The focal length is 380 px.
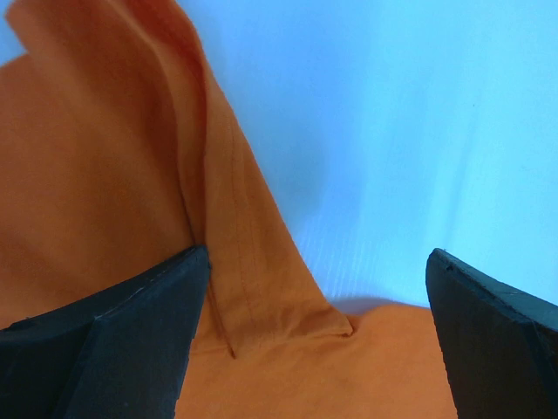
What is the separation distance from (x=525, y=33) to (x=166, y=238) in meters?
0.26

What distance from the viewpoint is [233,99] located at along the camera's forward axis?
0.15 m

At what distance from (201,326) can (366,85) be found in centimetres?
13.6

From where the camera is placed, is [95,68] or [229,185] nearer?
[95,68]

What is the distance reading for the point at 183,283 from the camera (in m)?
0.13

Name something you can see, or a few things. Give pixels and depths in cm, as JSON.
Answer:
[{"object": "creased short sleeve", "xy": [234, 226], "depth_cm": 15.8}]

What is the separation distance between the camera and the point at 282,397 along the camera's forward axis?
0.19 m

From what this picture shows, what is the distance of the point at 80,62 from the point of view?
12.9 centimetres

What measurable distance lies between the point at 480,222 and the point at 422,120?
94 mm

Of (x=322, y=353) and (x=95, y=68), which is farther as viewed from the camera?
(x=322, y=353)

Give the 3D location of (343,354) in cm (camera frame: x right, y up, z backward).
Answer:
(3.6, -8.0, -20.4)

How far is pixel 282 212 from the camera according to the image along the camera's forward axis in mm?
174

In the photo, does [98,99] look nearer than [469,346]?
No

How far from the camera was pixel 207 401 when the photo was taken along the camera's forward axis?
0.563 feet

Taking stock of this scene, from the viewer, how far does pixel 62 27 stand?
124 mm

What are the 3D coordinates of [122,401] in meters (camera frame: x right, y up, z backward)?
(-0.036, -0.044, -0.089)

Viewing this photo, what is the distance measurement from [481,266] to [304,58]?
0.641 ft

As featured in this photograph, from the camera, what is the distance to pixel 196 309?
0.14 metres
